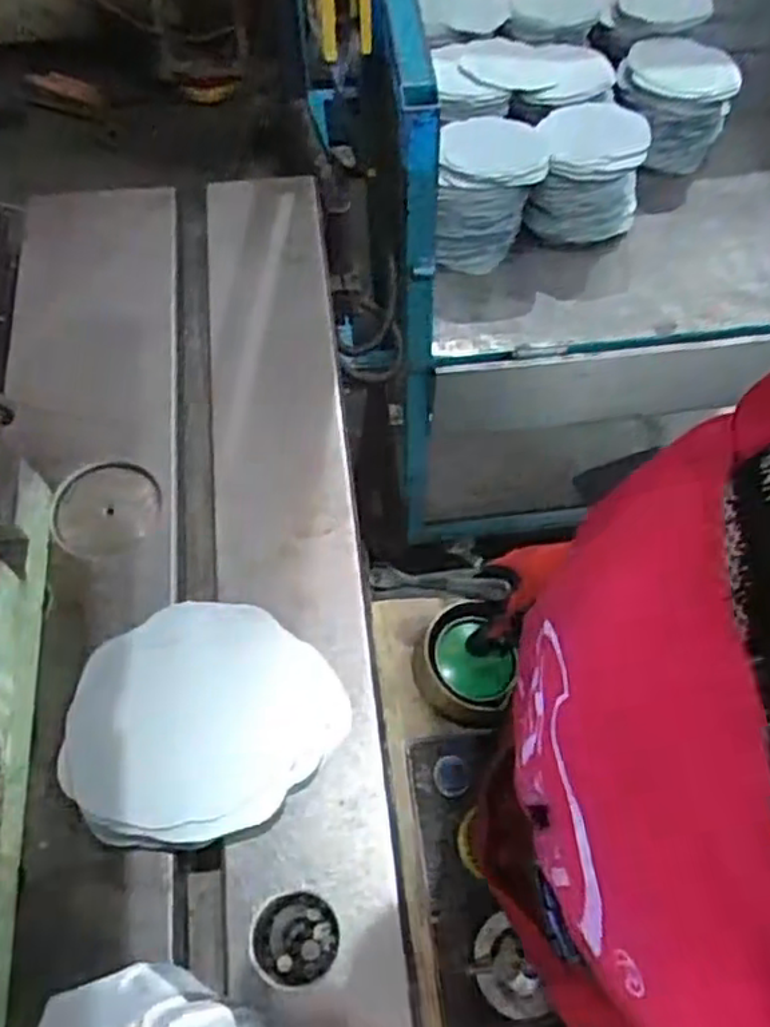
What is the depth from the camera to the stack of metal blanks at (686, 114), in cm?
122.4
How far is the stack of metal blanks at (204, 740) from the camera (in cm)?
54.8
